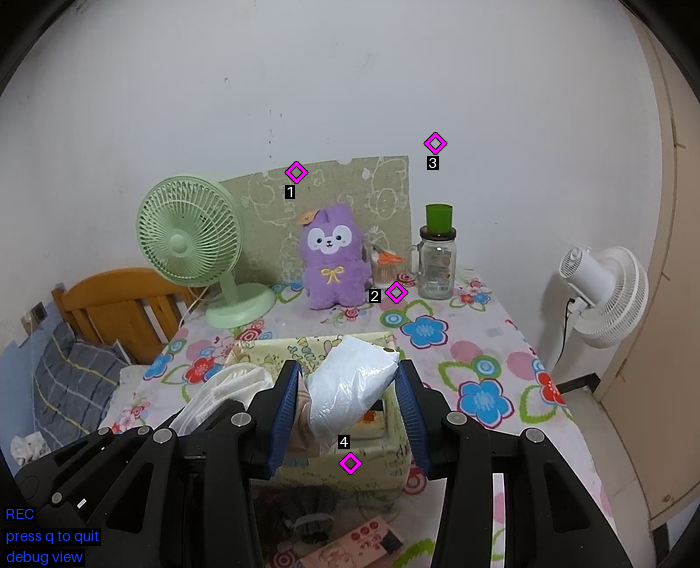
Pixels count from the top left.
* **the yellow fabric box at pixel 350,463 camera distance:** 7.2 inches
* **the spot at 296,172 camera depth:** 21.4 inches
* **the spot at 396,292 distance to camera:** 22.5 inches
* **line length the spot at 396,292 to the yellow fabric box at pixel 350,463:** 16.8 inches
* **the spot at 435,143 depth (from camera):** 19.7 inches
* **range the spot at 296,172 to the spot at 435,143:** 12.4 inches
